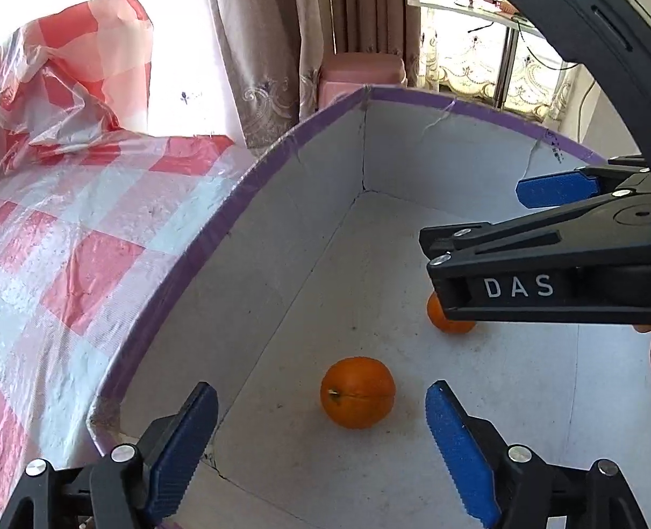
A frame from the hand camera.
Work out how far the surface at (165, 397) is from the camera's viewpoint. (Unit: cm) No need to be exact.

13 cm

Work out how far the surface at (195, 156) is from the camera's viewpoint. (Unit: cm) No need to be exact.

19 cm

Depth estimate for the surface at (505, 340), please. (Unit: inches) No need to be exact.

9 in

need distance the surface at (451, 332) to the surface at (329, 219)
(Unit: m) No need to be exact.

0.13 m

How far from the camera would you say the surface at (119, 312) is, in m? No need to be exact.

0.13 m

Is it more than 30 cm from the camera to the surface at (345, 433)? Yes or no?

No

